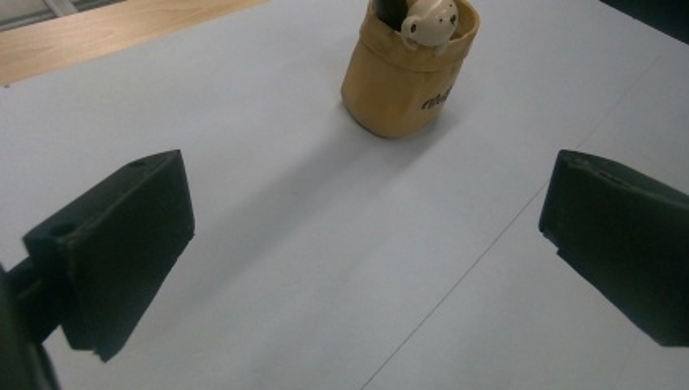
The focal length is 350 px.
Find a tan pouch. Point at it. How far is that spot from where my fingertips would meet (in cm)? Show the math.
Where the fingertips would meet: pixel (360, 179), depth ≈ 10.8 cm
Tan pouch: pixel (410, 77), depth ≈ 21.9 cm
Forward = object depth - fingertip depth = 21.9 - 10.8 = 11.1 cm
Right of the fingertips ≈ 3.6 cm
Down from the fingertips ≈ -6.9 cm
Distance = √(forward² + right² + down²) = √(11.1² + 3.6² + (-6.9)²) = 13.6 cm
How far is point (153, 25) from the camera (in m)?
0.332
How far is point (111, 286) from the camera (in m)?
0.060
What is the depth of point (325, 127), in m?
0.263
